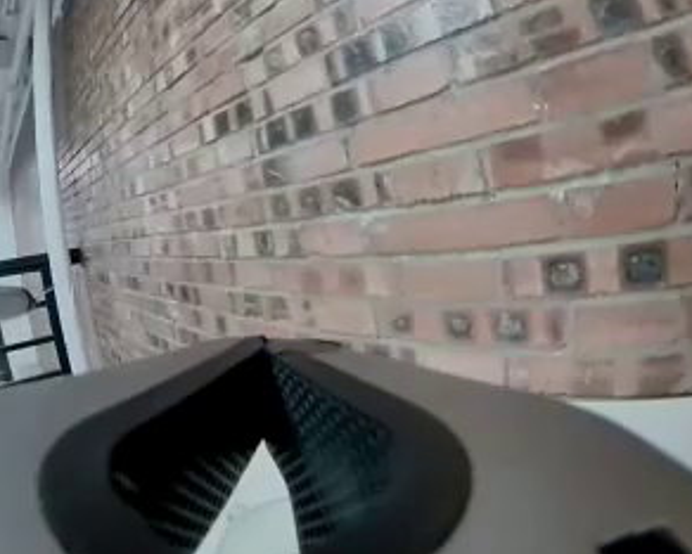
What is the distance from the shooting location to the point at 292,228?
584 mm

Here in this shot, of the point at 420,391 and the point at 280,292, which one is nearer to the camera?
the point at 420,391

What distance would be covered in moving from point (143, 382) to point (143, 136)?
3.259 ft

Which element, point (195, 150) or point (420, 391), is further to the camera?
point (195, 150)

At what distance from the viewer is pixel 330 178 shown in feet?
1.679

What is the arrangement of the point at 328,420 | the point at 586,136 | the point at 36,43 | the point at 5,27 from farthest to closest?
1. the point at 5,27
2. the point at 36,43
3. the point at 586,136
4. the point at 328,420

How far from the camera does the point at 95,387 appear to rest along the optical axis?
0.075m

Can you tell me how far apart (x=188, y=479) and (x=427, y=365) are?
45.9cm

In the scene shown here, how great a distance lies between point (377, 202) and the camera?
0.480 m

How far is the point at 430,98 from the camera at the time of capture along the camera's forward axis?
0.393 metres

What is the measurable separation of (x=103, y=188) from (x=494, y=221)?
1319mm

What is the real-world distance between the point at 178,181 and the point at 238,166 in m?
0.241

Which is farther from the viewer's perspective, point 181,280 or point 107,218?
point 107,218

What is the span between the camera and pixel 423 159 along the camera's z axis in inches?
16.77

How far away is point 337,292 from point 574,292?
31.8cm

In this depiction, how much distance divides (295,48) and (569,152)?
407mm

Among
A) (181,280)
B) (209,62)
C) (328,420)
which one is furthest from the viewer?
(181,280)

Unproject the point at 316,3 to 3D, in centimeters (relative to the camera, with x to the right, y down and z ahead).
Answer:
(-2.8, -39.7, 42.4)

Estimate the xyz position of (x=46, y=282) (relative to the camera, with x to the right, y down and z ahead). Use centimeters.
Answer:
(-141.3, 12.3, 139.3)

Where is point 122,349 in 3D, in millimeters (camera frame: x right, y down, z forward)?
(-898, 350, 1347)

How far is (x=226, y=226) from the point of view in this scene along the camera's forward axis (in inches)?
27.20

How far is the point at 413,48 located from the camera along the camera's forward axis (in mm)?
380

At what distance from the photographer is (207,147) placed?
0.667 m
